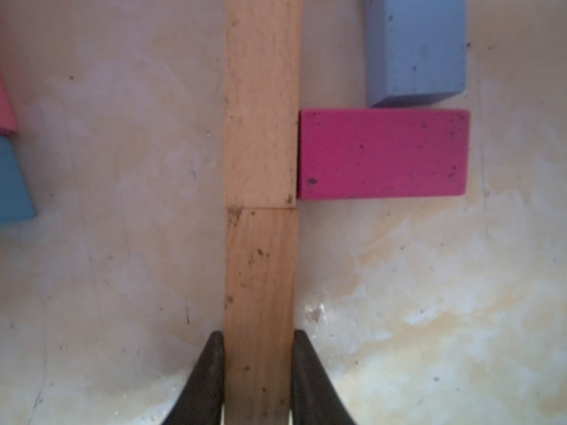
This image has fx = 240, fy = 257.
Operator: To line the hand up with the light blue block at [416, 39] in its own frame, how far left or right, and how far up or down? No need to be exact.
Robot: right: 5 centimetres and up: 10 centimetres
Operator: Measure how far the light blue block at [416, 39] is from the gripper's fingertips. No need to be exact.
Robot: 12 centimetres
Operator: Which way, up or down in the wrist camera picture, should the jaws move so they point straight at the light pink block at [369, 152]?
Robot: up
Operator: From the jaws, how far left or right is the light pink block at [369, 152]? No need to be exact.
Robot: right: 4 centimetres
